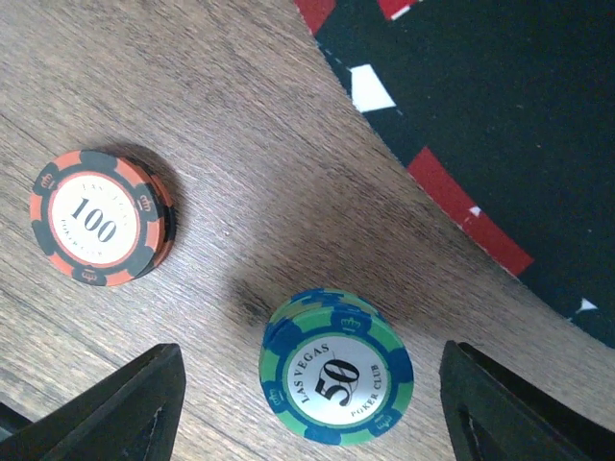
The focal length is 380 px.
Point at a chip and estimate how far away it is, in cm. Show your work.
Pixel: (97, 213)
Edges: (97, 152), (97, 284)
Size in the image = 284 - 152 = 132 px
True size ~ 3.8 cm
Depth = focal length * true size / size in the image = 380 * 3.8 / 132 = 10.9 cm
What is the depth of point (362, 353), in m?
0.095
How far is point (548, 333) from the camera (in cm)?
11.0
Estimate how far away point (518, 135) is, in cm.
9.7
